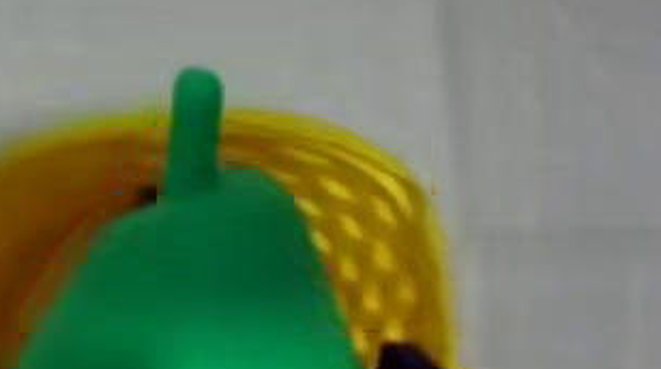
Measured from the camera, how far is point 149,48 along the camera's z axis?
369mm

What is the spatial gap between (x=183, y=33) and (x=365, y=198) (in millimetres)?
130

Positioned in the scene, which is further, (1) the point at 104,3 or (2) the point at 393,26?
(2) the point at 393,26

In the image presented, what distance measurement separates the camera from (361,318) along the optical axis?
32.6cm

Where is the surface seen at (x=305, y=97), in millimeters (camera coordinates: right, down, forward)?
(-11, -41, 392)

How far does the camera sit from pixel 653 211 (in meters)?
0.46

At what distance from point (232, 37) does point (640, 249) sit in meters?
0.25

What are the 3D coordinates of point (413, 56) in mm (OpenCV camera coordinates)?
(42, -64, 419)

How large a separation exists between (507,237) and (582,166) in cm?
6.7

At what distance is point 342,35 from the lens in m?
0.41

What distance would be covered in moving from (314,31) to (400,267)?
0.480ft

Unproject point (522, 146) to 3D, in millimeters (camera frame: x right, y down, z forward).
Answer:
(101, -20, 431)

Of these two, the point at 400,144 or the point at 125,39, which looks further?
the point at 400,144

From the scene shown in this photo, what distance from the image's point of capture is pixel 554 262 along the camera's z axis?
1.389 ft

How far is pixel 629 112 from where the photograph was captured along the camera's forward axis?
18.32 inches

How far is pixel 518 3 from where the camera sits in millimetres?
452

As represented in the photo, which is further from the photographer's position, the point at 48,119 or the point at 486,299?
the point at 486,299

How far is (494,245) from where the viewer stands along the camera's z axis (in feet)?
1.35

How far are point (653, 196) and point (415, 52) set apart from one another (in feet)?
0.55

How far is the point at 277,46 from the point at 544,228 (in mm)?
165

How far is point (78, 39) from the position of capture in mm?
358
